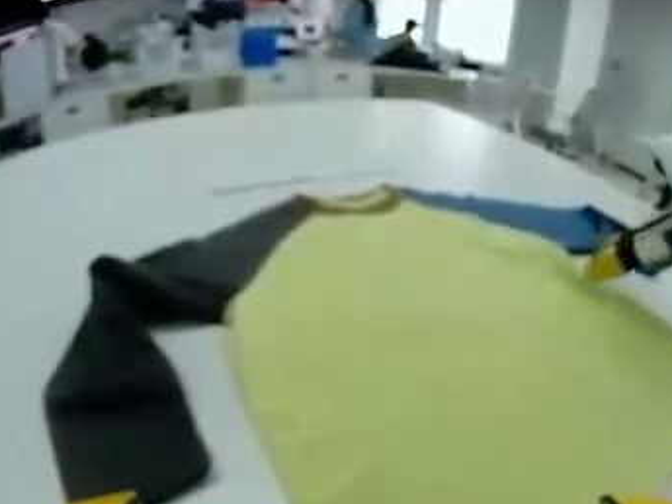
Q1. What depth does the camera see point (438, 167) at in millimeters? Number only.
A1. 630

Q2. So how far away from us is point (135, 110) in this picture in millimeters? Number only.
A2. 4095

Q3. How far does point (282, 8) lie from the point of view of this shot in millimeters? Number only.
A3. 5508

